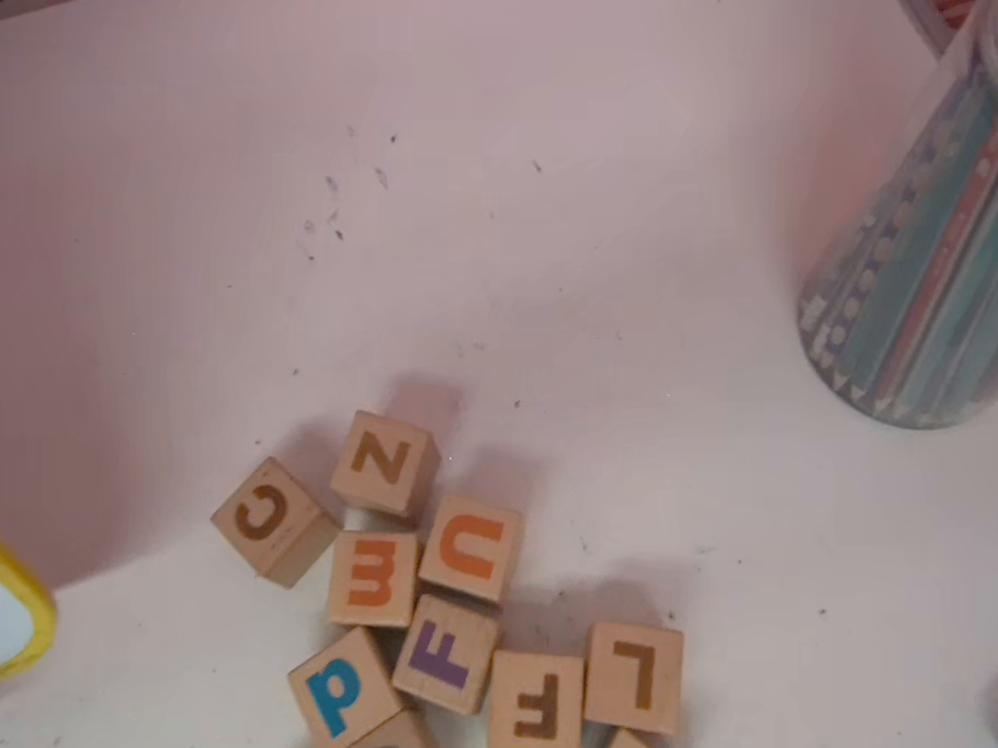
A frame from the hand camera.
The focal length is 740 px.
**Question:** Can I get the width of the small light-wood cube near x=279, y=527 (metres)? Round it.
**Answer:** 0.04 metres

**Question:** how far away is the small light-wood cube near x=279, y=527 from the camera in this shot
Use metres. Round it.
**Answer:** 0.26 metres

